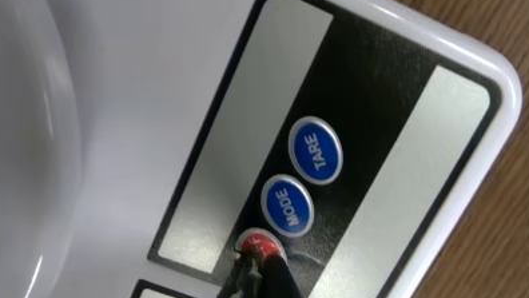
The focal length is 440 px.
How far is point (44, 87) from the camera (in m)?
0.082
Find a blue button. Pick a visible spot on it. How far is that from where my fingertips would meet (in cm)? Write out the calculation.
Where the fingertips would meet: at (264, 278), depth ~ 9.5 cm
Blue button: at (314, 142), depth ~ 9.3 cm
Forward = object depth - fingertip depth = 9.3 - 9.5 = -0.2 cm
Right of the fingertips ~ 1.1 cm
Down from the fingertips ~ -3.0 cm
Total distance = sqrt(forward**2 + right**2 + down**2) = sqrt((-0.2)**2 + 1.1**2 + (-3.0)**2) = 3.2 cm
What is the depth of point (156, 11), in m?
0.086
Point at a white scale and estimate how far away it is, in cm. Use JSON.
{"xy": [229, 42], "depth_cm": 8.7}
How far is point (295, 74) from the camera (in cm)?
8.9
